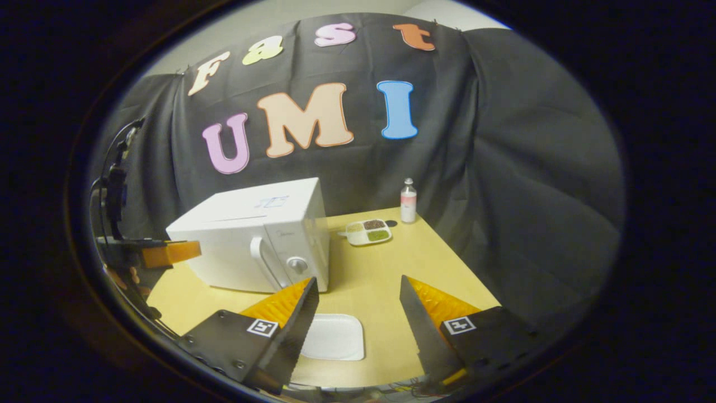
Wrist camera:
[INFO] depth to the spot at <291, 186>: 504 mm.
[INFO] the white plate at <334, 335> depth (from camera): 281 mm.
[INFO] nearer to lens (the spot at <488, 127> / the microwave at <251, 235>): The microwave at <251, 235>.
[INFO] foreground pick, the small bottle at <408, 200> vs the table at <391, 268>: The table.
